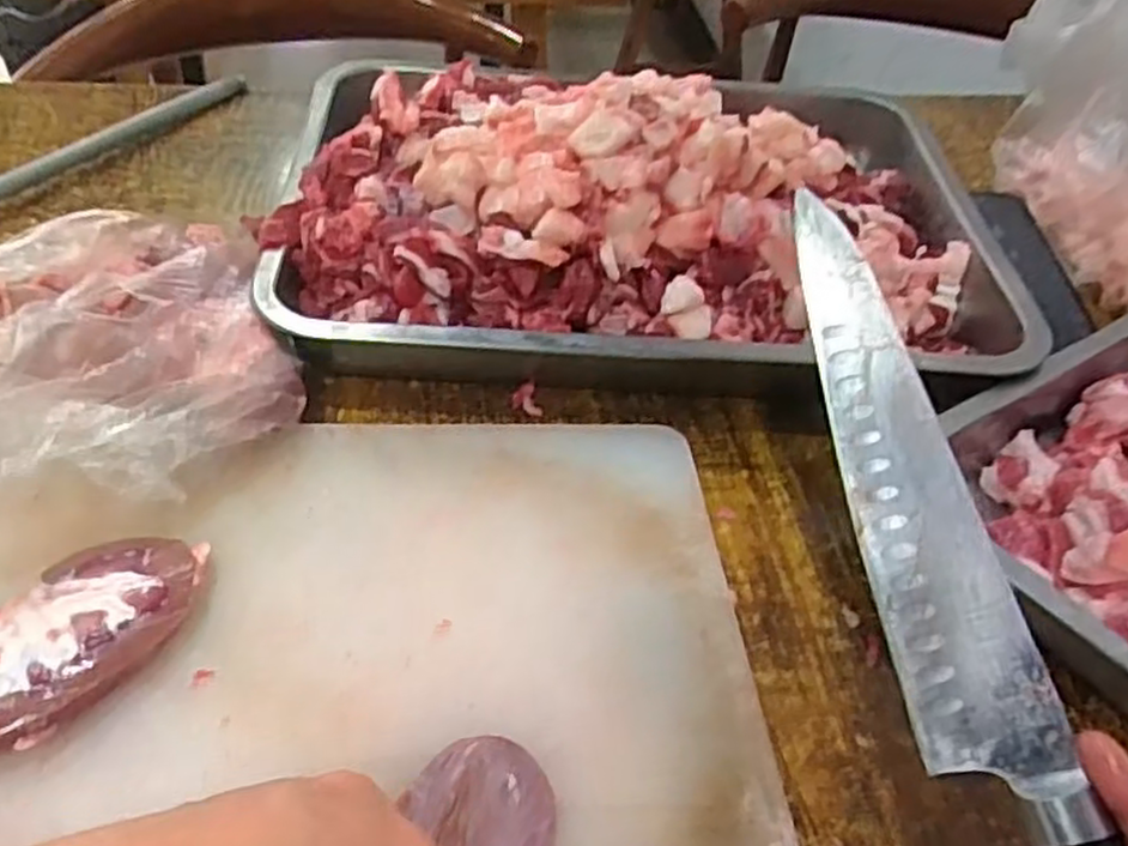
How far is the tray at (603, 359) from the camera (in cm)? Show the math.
Opposite edges: (249, 289), (1051, 334)
Physical size ≈ 44.8 cm
Size in pixels = √((1051 - 249)² + (334 - 289)²) = 803 px
Focal length ≈ 880 px
Depth = focal length · physical size / size in pixels = 880 · 44.8 / 803 = 49.1 cm
